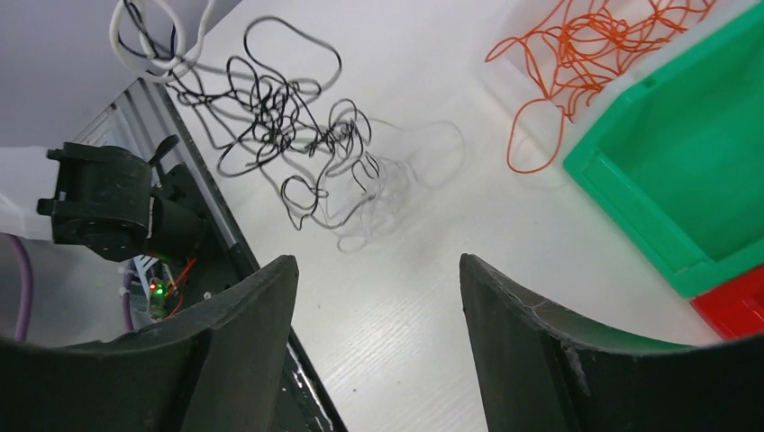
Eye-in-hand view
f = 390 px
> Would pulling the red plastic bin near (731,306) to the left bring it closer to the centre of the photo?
yes
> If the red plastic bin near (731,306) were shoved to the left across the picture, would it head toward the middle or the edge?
the middle
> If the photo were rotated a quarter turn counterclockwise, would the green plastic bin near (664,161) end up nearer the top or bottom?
top
